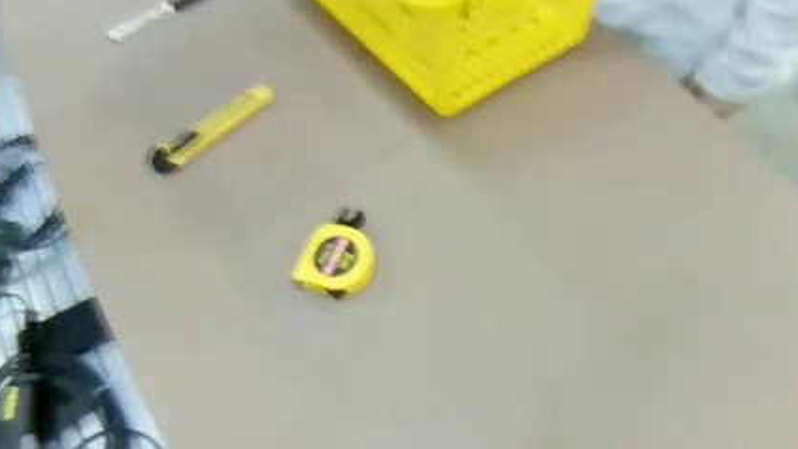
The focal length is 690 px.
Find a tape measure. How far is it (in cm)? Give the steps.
Pixel: (336, 265)
Edge pixels: (308, 237), (374, 270)
Apparent span = sqrt((374 - 308)^2 + (270 - 237)^2) = 74 px
Real span ≈ 6.8 cm
Distance = focal length * real span / apparent span = 690 * 6.8 / 74 = 63.4 cm
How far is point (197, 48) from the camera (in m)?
0.805
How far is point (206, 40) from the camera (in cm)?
80.7
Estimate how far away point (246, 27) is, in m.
0.797
